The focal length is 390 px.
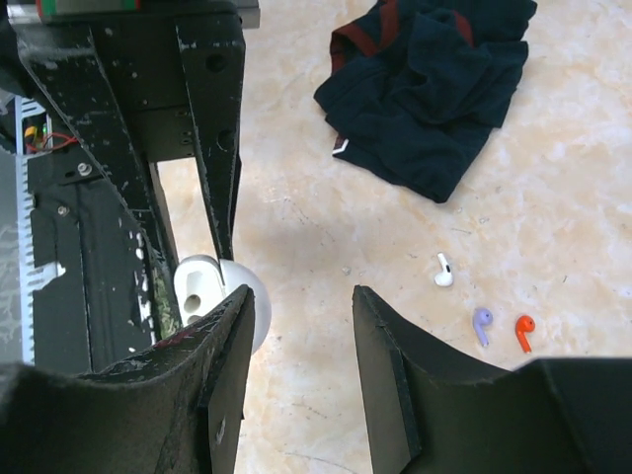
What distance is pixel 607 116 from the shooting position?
1.341 feet

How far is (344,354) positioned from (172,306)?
0.174 metres

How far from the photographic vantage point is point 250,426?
0.341 metres

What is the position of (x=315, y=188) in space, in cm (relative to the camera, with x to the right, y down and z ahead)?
(0.0, -5.4, 40.5)

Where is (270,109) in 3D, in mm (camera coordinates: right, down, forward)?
(-52, -148, 437)

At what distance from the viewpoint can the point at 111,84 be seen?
12.8 cm

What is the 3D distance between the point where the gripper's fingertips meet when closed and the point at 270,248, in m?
0.243

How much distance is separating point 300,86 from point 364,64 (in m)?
0.086

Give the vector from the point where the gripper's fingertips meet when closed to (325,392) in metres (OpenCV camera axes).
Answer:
(0.012, 0.116, 0.197)

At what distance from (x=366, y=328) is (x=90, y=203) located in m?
0.396

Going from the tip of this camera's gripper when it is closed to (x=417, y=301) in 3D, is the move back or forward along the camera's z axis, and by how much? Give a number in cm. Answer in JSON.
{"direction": "forward", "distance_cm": 21.5}

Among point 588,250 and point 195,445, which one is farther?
point 588,250

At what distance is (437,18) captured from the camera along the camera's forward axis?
0.388m

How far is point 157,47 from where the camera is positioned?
13.2 centimetres

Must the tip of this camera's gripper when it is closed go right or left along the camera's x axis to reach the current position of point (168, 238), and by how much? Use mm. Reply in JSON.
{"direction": "left", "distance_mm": 62}

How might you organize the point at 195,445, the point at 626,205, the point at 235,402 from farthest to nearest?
the point at 626,205 → the point at 235,402 → the point at 195,445

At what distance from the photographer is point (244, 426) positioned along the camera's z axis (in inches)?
13.45

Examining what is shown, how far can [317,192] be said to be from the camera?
0.403 metres

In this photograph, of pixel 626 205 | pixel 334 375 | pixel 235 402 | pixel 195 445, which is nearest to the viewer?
pixel 195 445

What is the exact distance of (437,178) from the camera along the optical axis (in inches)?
14.53

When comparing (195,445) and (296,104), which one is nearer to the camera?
(195,445)

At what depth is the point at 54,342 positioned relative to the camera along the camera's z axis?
1.205 ft

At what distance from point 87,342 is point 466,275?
368 millimetres

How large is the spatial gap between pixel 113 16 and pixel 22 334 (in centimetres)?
37.4

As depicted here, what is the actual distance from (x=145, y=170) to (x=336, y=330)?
0.815 feet

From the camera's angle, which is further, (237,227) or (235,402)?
(237,227)

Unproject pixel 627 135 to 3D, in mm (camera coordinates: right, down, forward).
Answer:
(326, -109, 400)
